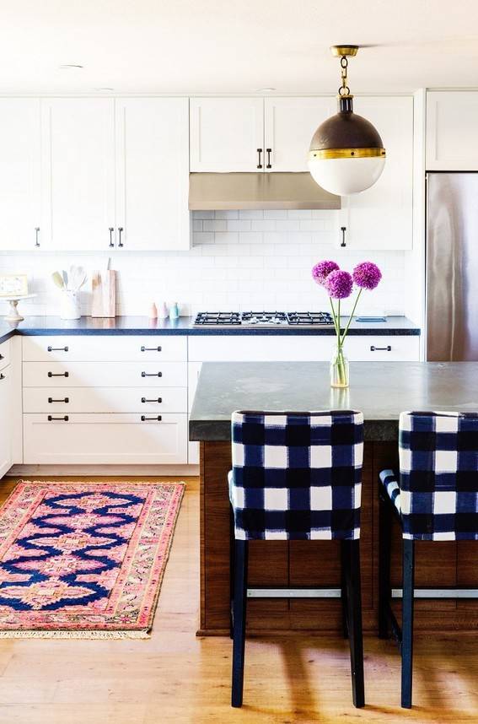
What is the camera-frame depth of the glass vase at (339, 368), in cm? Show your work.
Edges: (340, 348), (340, 388)
Physical size parallel to the image plane ≈ 16.3 cm
Size in the image = 388 - 348 = 40 px
Focal length ≈ 930 px
Depth = focal length * physical size / size in the image = 930 * 16.3 / 40 = 379.0 cm
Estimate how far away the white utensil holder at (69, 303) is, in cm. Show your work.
Edges: (70, 290), (70, 320)
Physical size parallel to the image plane ≈ 19.7 cm
Size in the image = 320 - 290 = 30 px
Depth = focal length * physical size / size in the image = 930 * 19.7 / 30 = 610.7 cm
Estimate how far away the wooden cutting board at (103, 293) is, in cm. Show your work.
Edges: (104, 269), (104, 318)
Physical size parallel to the image plane ≈ 32.9 cm
Size in the image = 318 - 269 = 49 px
Depth = focal length * physical size / size in the image = 930 * 32.9 / 49 = 624.4 cm
